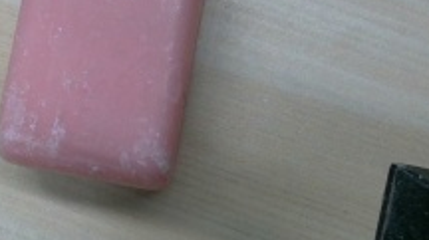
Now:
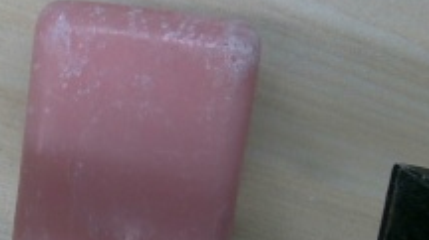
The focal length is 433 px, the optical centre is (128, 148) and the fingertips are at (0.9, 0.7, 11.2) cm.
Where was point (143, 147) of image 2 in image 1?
[111, 15]
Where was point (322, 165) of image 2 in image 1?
[274, 71]
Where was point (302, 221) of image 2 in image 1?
[257, 120]
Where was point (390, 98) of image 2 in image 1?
[333, 15]
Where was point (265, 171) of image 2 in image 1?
[221, 75]
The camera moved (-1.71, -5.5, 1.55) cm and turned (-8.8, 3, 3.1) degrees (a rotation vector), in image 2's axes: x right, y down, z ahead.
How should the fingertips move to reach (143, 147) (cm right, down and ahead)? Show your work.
Same point in image 1: (111, 15)
Lens distortion: small
Corrected for the turn = (111, 15) rotated by (8.8, -3, -3.1) degrees = (77, -61)
Disparity in y = -61 - 147 = -208 px
Pixels from centre = -61 - 148 = -209 px
Depth = (focal length * move down - pixels from centre * move ahead) / disparity = (433 * (-5.5) - (-209) * 1.55) / (-208) = (-2381.5 - (-323.95)) / (-208) = -2057.55 / (-208) = 9.9 cm
Right of the camera = (x - centre x) * depth / focal length = (143 - 128) * 9.9 / 433 = 0.3 cm
Down from the camera = (y - centre y) * depth / focal length = (147 - 148) * 9.9 / 433 = 0.0 cm
Offset = (right, down, depth) - fingertips = (0.3, 0.0, 9.9) - (0.9, 0.7, 11.2) = (-0.6, -0.7, -1.3) cm
Between the fingers? maybe
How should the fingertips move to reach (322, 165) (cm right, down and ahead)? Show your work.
Same point in image 1: (274, 71)
Lens distortion: small
Corrected for the turn = (274, 71) rotated by (8.8, -3, -3.1) degrees = (248, -6)
Disparity in y = -6 - 165 = -171 px
Pixels from centre = -6 - 148 = -154 px
Depth = (focal length * move down - pixels from centre * move ahead) / disparity = (433 * (-5.5) - (-154) * 1.55) / (-171) = (-2381.5 - (-238.7)) / (-171) = -2142.8 / (-171) = 12.5 cm
Right of the camera = (x - centre x) * depth / focal length = (322 - 128) * 12.5 / 433 = 5.6 cm
Down from the camera = (y - centre y) * depth / focal length = (165 - 148) * 12.5 / 433 = 0.5 cm
Offset = (right, down, depth) - fingertips = (5.6, 0.5, 12.5) - (0.9, 0.7, 11.2) = (4.7, -0.2, 1.3) cm
Between the fingers? maybe
